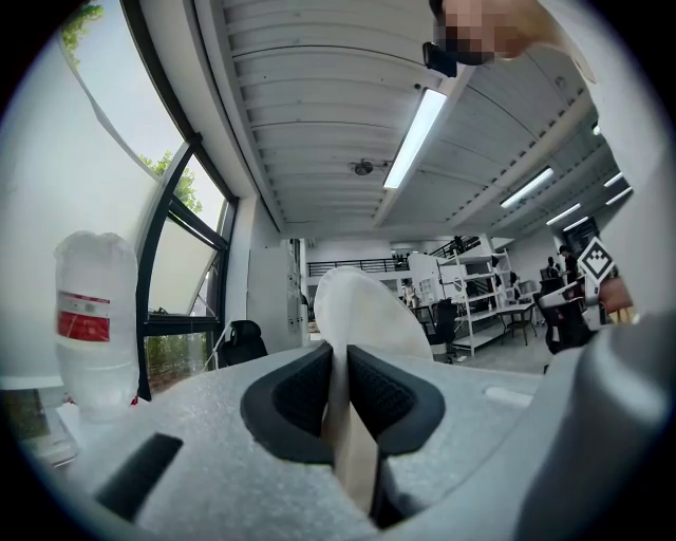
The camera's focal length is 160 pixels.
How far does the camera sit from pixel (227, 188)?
156.1cm
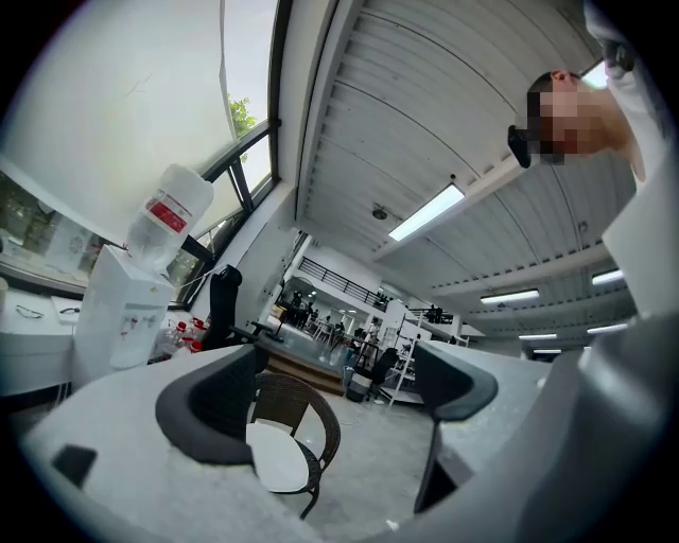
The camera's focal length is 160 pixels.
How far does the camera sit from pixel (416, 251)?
295.2cm
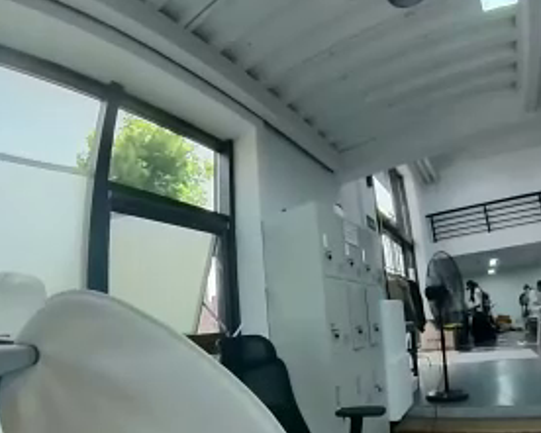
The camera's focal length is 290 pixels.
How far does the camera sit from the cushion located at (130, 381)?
25.9cm
